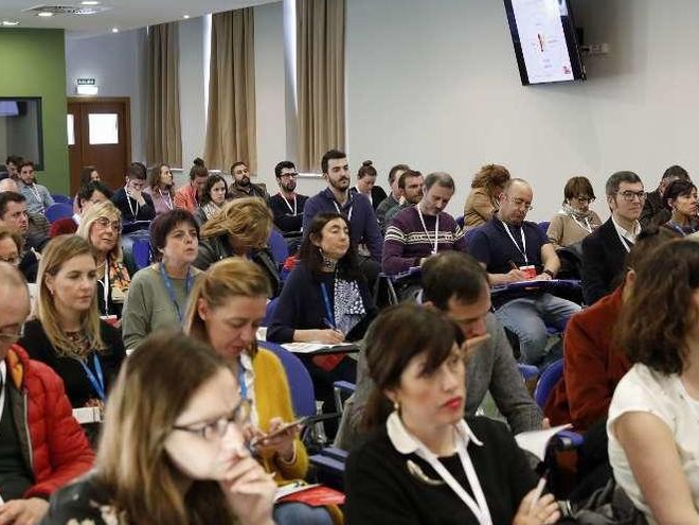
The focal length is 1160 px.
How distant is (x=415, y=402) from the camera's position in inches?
101

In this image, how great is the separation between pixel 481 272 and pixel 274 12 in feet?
42.4

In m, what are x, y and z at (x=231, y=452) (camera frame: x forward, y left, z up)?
(1.83, 0.19, -0.30)

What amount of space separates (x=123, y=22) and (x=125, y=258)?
8.85 metres

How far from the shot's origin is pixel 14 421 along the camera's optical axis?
3049mm

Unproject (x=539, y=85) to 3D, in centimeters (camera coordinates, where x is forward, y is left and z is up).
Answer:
(1140, -186, 174)

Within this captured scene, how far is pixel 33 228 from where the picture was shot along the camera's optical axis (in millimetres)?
8866

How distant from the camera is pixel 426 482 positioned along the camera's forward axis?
2.55m

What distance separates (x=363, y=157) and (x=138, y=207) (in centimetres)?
327

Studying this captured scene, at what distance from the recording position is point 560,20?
10655 millimetres

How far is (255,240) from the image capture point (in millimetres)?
6055

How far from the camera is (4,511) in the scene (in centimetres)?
288

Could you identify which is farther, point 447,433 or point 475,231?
point 475,231

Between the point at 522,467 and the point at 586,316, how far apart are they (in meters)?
1.11

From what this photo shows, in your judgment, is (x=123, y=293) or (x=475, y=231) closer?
(x=123, y=293)

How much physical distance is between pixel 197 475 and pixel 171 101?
58.8ft

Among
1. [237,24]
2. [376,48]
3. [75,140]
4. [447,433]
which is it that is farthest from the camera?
[75,140]

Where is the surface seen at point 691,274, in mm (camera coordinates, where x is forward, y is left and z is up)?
(2770, -815, -28)

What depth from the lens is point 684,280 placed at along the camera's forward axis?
277 centimetres

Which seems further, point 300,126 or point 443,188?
point 300,126

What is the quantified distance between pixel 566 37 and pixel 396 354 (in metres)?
8.59

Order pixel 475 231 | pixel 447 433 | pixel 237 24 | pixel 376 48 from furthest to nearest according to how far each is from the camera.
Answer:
pixel 237 24, pixel 376 48, pixel 475 231, pixel 447 433

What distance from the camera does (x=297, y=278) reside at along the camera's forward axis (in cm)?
544
